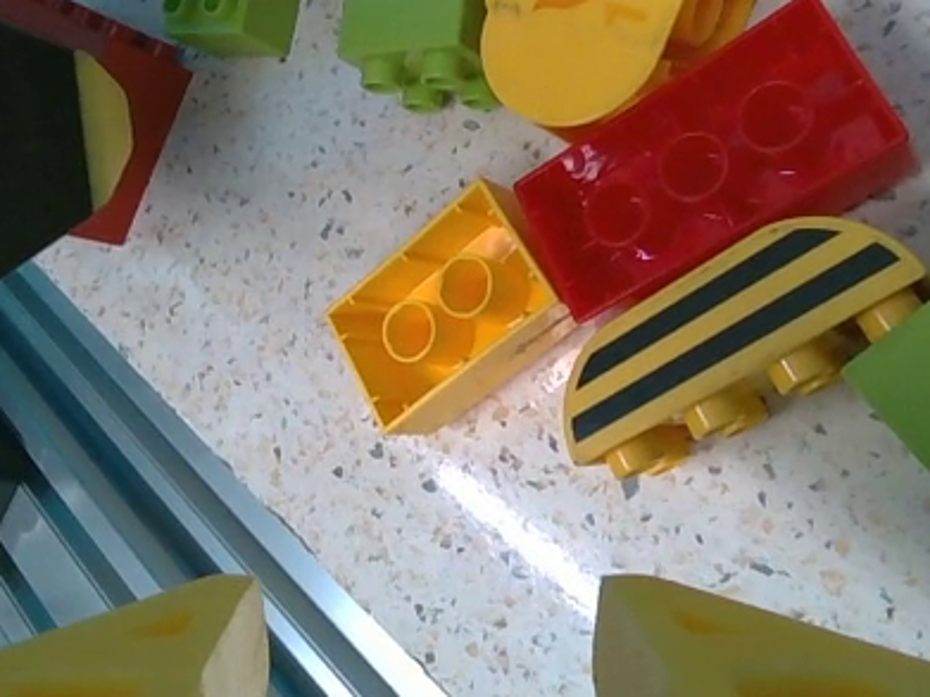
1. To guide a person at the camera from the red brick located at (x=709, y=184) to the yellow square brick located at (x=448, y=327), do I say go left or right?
left
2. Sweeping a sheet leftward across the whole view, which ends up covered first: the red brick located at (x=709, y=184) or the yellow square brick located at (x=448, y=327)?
the red brick
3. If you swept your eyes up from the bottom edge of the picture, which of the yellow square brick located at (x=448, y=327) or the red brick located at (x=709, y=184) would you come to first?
the yellow square brick
